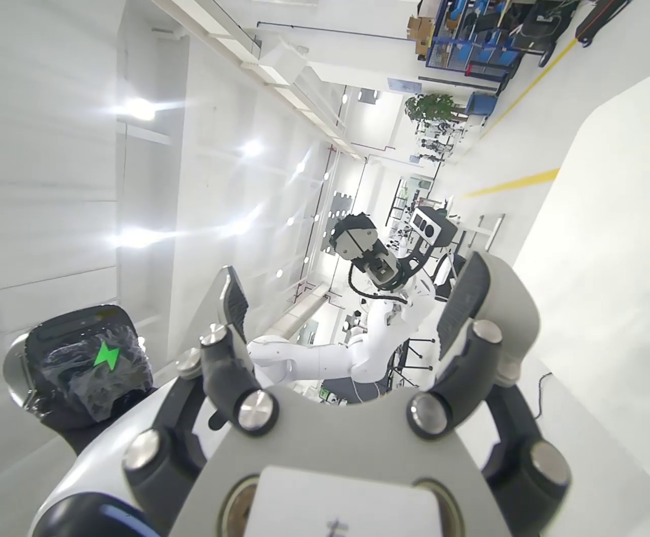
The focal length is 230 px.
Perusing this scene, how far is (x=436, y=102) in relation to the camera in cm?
474.5

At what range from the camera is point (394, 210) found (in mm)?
7384

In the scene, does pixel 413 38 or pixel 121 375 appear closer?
pixel 121 375

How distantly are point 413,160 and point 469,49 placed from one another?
338.5 cm

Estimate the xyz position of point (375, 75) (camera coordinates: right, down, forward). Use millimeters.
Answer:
(591, -3413, 4394)

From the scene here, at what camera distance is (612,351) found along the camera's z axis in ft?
1.10

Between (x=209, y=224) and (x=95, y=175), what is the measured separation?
6.016 feet

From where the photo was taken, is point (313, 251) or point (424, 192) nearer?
point (424, 192)

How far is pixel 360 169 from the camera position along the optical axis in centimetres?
786.9

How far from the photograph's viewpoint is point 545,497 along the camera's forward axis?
5.3cm

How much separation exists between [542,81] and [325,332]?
24.793ft

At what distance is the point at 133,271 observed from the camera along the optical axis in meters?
4.02

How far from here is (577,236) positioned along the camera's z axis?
0.48 metres

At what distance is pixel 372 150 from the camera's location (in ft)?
24.57

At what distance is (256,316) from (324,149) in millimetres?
5931

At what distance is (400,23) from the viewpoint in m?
3.85

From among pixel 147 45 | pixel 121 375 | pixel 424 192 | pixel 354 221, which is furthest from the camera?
pixel 424 192

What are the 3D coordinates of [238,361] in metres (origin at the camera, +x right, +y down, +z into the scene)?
(-0.034, 0.035, 0.072)

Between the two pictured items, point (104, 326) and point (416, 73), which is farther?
point (416, 73)

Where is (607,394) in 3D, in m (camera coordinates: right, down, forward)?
(0.375, 0.205, 0.322)

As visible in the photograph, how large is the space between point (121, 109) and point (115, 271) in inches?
99.72

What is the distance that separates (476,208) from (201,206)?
5.13 m

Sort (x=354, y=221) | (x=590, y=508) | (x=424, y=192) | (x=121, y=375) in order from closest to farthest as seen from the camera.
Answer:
(x=354, y=221), (x=590, y=508), (x=121, y=375), (x=424, y=192)
